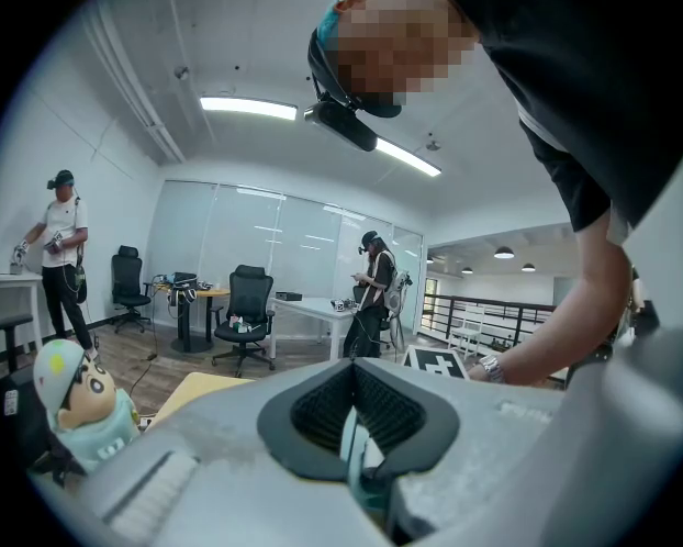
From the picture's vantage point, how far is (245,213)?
2299 millimetres

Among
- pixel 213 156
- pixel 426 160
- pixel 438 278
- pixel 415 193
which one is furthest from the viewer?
pixel 438 278

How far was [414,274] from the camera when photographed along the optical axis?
3.33 meters

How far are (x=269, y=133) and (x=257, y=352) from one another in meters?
3.54

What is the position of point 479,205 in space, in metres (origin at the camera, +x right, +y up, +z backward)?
(2.496, 1.235, -2.353)

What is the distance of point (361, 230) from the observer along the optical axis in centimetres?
293.2

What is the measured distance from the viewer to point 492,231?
83.72 inches

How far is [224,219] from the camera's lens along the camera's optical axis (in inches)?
86.25

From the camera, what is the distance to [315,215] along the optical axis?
2.67 m

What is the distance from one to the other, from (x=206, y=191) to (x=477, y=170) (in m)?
4.84

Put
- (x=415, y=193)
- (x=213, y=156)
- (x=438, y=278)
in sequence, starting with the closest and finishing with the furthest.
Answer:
(x=213, y=156) → (x=415, y=193) → (x=438, y=278)

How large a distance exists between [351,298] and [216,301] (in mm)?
2156

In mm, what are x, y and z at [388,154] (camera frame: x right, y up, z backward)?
(849, 2205, -2602)

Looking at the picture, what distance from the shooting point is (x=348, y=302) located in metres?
1.66

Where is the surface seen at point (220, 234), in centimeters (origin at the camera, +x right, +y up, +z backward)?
(-184.6, 59.2, -217.3)

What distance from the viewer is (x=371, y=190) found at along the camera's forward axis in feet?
9.83

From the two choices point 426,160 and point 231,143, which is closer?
point 426,160

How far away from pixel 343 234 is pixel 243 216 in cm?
165.3

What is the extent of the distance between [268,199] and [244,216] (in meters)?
0.47

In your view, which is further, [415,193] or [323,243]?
[415,193]

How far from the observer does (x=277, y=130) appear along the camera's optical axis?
2.28 metres

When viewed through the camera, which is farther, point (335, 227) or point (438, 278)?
point (438, 278)

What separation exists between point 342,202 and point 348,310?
80.16 inches
